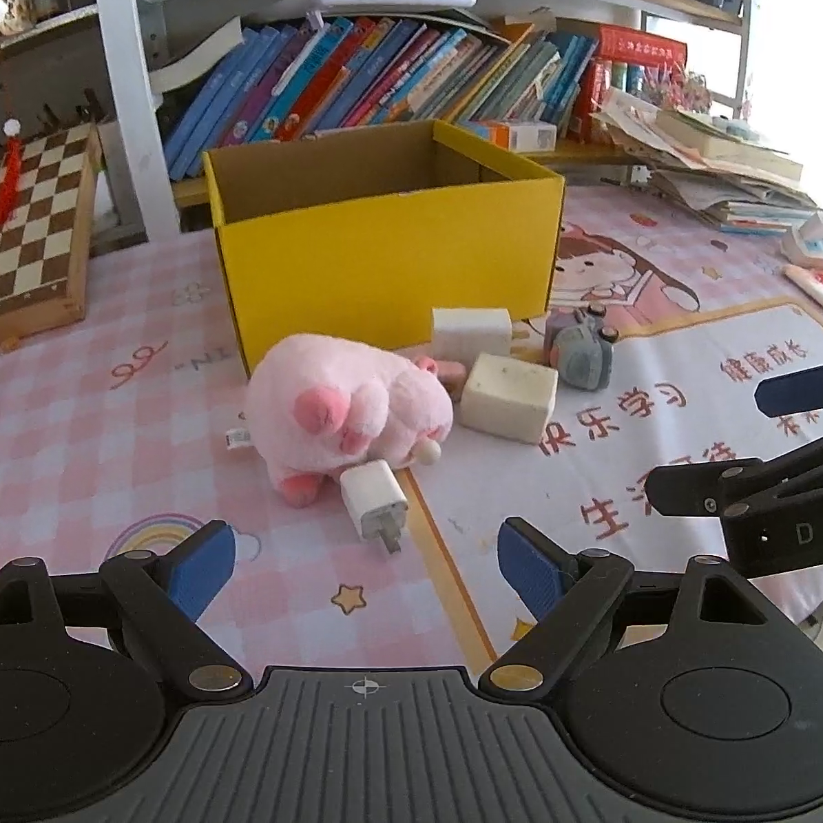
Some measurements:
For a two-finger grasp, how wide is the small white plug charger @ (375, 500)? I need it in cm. Maybe 3 cm.
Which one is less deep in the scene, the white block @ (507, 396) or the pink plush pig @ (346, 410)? The pink plush pig is the nearer one.
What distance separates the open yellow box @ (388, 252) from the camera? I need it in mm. It's roughly 314 mm from the lens.
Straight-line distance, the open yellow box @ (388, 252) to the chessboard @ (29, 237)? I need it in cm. 37 cm
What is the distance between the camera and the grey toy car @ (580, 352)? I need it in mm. Around 308 mm.
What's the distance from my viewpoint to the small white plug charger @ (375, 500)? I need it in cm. Depth: 24 cm.
